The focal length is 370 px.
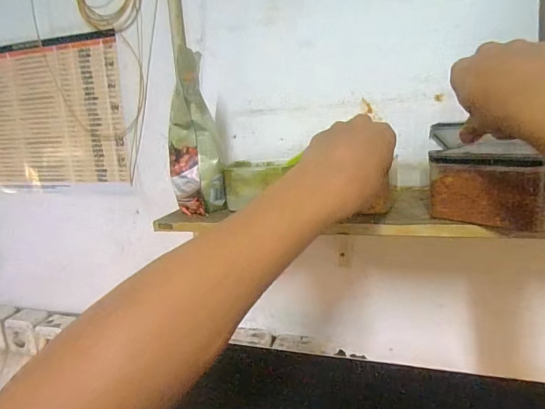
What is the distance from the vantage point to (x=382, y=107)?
54.6cm

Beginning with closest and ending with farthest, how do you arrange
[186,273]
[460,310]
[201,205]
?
[186,273], [201,205], [460,310]

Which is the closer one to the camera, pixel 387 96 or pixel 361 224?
pixel 361 224

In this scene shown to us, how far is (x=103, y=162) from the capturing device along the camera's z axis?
2.259 feet

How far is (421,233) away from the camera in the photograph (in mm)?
379

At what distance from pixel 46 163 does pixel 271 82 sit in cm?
50.2

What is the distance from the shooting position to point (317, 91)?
568 mm

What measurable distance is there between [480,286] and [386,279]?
0.448 feet

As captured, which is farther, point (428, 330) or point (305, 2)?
point (428, 330)

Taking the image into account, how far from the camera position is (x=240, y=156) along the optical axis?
1.999 feet

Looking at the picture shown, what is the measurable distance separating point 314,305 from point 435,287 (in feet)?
0.635

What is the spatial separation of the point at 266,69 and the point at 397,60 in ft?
0.628

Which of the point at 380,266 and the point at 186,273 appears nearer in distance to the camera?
the point at 186,273

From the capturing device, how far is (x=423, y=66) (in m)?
0.525

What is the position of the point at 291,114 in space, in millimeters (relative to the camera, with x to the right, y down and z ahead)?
(29, -142, 586)

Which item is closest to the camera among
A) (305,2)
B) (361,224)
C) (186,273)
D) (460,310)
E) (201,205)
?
(186,273)

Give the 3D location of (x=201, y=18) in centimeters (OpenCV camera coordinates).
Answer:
(-11.4, -29.8, 57.8)

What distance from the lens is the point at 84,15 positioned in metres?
0.627

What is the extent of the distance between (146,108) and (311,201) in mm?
506

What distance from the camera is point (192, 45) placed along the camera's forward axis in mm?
594

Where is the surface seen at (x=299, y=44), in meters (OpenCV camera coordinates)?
(0.040, -0.242, 0.556)

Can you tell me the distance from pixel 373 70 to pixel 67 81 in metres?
0.544

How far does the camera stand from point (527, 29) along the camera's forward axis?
0.481 metres
